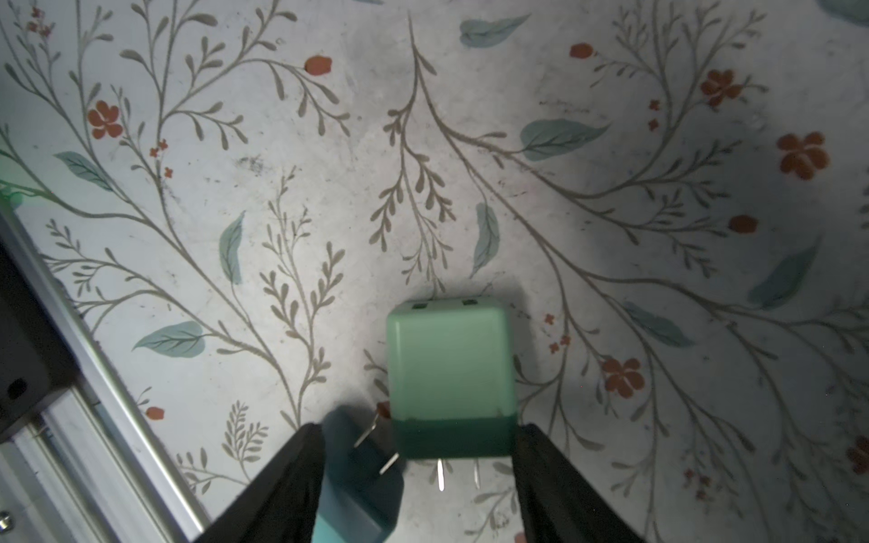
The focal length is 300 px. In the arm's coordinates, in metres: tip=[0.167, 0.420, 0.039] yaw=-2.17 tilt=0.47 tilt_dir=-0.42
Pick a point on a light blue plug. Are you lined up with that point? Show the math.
Light blue plug: pixel (357, 474)
Where the gripper would land: (425, 437)
Error right in the picture ≈ -0.024 m
Error up in the picture ≈ -0.016 m
Picture right, in the arm's axes = (cos(yaw), sin(yaw)) = (cos(-2.17), sin(-2.17)) = (-0.564, -0.826)
Picture up, in the arm's axes = (-sin(yaw), cos(yaw)) = (0.826, -0.564)
Move = error right * picture right + error up * picture up = -0.024 * (-0.564, -0.826) + (-0.016) * (0.826, -0.564) = (0.000, 0.029) m
Goal = tip + move = (0.167, 0.420) + (0.000, 0.029) = (0.167, 0.449) m
Distance to move = sqrt(0.000^2 + 0.029^2) = 0.029 m
Lined up (within 0.02 m)? 0.029 >= 0.02, so no
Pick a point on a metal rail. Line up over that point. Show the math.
Metal rail: pixel (108, 423)
Where the gripper would land: (425, 437)
Error right in the picture ≈ -0.145 m
Error up in the picture ≈ -0.015 m, after correcting for the viewing angle (in raw pixels, the point is above the landing spot)
Picture right, in the arm's axes = (cos(yaw), sin(yaw)) = (cos(-2.17), sin(-2.17)) = (-0.564, -0.826)
Picture up, in the arm's axes = (-sin(yaw), cos(yaw)) = (0.826, -0.564)
Move = error right * picture right + error up * picture up = -0.145 * (-0.564, -0.826) + (-0.015) * (0.826, -0.564) = (0.069, 0.128) m
Goal = tip + move = (0.167, 0.420) + (0.069, 0.128) = (0.236, 0.548) m
Distance to move = sqrt(0.069^2 + 0.128^2) = 0.145 m
Lined up before the move (within 0.02 m)? 0.145 >= 0.02, so no
